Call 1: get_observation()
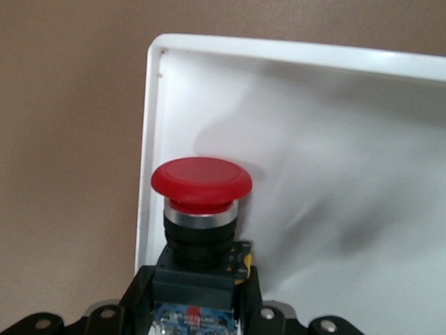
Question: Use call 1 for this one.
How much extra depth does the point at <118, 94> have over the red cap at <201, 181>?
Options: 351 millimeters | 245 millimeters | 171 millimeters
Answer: 171 millimeters

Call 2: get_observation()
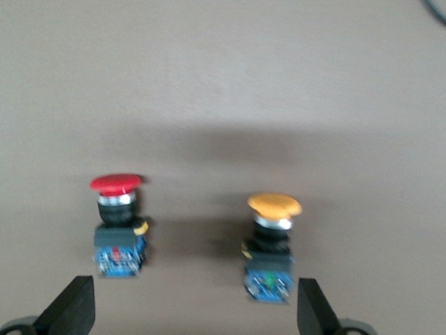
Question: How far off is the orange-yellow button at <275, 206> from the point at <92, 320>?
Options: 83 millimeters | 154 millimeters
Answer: 154 millimeters

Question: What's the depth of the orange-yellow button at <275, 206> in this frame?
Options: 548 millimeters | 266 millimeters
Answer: 266 millimeters

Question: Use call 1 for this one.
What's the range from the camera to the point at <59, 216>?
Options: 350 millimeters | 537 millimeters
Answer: 350 millimeters

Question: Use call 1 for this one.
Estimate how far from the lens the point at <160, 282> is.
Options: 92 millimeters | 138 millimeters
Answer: 138 millimeters

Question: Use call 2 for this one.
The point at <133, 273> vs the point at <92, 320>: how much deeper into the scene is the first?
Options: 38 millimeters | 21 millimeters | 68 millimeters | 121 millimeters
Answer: 121 millimeters

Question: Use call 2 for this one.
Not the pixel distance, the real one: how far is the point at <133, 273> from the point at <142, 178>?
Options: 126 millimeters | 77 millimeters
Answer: 77 millimeters

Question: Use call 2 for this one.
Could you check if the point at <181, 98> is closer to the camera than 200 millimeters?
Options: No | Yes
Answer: No

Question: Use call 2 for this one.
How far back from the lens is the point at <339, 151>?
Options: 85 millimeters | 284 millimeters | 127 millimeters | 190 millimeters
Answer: 284 millimeters

